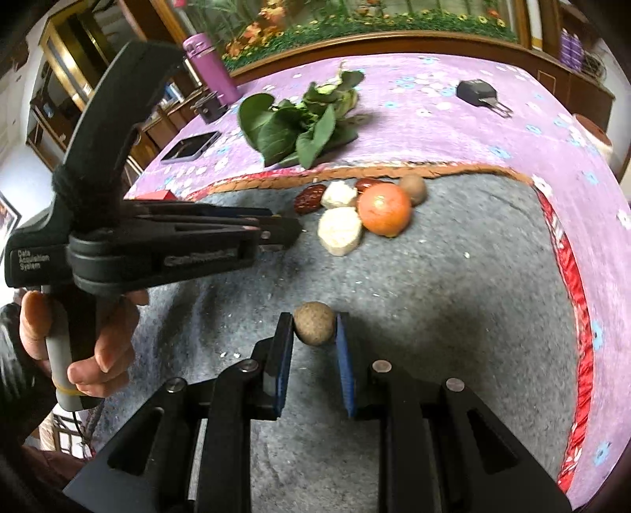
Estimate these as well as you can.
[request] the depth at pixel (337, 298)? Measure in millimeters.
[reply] About 147 mm.
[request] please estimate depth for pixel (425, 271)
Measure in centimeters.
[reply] About 13.7 cm.
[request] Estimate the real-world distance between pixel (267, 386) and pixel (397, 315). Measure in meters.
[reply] About 0.086 m.
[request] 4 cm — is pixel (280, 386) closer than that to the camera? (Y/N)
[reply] N.
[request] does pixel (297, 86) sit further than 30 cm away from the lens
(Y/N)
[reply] Y.
